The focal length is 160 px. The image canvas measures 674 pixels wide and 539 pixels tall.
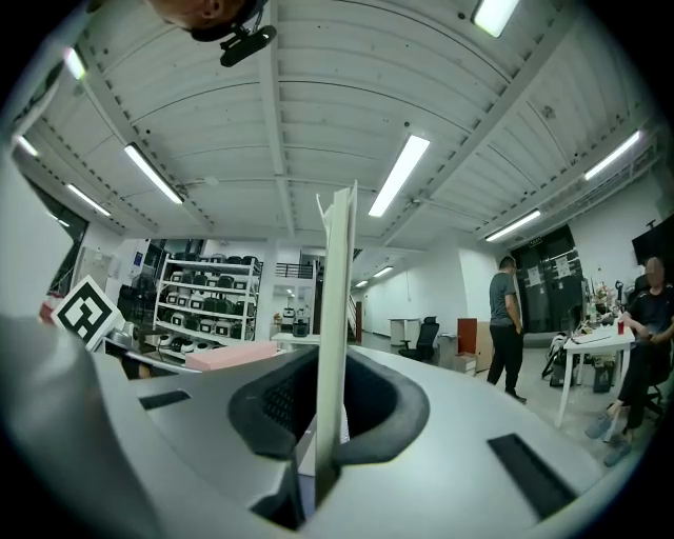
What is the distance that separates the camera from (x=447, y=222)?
107.93 inches

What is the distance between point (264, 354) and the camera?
329mm

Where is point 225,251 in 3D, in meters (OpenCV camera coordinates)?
(-4.405, -0.650, 5.707)

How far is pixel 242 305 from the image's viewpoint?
2465mm

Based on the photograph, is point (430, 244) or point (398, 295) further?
point (398, 295)

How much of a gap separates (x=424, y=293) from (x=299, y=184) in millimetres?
3498

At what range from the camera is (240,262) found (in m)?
2.658

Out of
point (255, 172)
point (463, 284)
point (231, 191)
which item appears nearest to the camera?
point (255, 172)

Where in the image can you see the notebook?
(337,306)

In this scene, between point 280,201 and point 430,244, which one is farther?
point 430,244

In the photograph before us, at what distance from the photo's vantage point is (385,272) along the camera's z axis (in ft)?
16.982

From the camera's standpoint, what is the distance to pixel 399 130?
1266mm

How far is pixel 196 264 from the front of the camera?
8.019 feet

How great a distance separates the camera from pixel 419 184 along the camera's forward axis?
1.966m

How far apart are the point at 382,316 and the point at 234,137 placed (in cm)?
573.7

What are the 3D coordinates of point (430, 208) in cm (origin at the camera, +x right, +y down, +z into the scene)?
(165.1, -100.8, 243.0)

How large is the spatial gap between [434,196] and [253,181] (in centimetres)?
258.7

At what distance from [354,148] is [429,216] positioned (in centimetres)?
190.6
